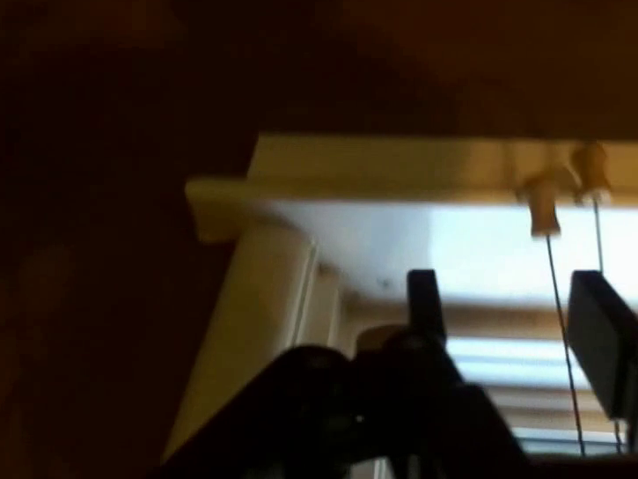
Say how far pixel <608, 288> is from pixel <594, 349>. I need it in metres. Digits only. 0.015
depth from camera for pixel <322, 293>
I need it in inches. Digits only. 14.9
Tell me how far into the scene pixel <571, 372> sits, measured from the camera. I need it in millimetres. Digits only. 401
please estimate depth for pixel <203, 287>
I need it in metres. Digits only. 0.373
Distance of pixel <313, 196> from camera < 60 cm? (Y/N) Y.
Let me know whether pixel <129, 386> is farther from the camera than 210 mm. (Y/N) Y.
